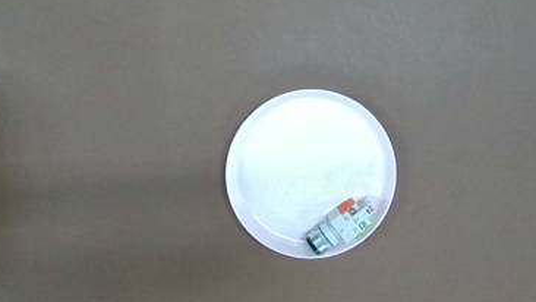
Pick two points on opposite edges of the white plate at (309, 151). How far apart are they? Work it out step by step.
Actual size ≈ 18.5 cm
Opposite edges: (226, 174), (396, 174)
Size in pixels = 396 - 226 = 170 px
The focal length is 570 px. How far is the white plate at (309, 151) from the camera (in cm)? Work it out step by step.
Distance from the camera = focal length · actual size / size in pixels = 570 · 18.5 / 170 = 62.0 cm
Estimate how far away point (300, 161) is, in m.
0.624
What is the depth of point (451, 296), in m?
0.649
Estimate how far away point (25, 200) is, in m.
0.631
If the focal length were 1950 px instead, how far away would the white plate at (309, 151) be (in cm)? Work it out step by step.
Distance from the camera = focal length · actual size / size in pixels = 1950 · 18.5 / 170 = 212.2 cm
